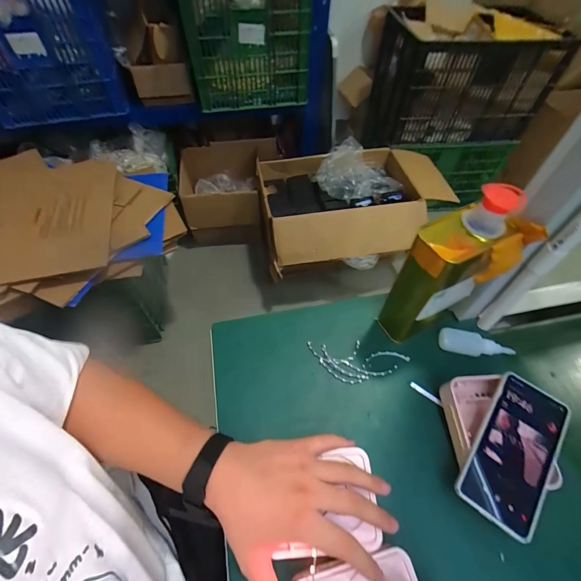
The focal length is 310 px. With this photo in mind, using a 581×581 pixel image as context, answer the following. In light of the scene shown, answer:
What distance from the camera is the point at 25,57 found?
0.99 meters

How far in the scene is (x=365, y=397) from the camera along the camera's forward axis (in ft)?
1.47

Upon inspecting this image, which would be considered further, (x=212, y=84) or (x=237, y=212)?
(x=237, y=212)

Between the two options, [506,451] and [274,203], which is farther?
[274,203]

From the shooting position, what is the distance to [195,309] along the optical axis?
1.30 m

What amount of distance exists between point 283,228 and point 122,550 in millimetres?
1016

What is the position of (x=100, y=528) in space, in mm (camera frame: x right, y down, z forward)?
(-183, 229, 299)

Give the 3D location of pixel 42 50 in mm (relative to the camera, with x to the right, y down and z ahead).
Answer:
(-795, -771, 996)

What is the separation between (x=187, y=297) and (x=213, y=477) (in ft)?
3.39

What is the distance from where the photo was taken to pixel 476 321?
510 millimetres

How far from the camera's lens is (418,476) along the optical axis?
0.42 m

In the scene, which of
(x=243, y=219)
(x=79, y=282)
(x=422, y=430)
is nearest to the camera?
(x=422, y=430)

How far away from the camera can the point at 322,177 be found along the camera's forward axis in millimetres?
1341

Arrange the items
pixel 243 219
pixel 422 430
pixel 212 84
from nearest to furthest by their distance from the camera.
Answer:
1. pixel 422 430
2. pixel 212 84
3. pixel 243 219

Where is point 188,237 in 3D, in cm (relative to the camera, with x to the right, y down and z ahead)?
(-49.1, -25.8, 149.7)

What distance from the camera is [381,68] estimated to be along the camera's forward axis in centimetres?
133.6

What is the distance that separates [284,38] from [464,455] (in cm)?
126.4

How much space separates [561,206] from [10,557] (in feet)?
1.84

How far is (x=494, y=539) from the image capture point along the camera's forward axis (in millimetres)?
374

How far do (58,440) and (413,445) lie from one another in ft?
1.37

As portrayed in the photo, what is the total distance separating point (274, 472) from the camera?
1.072 ft

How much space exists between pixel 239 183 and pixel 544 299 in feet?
4.36

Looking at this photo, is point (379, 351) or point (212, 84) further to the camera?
point (212, 84)
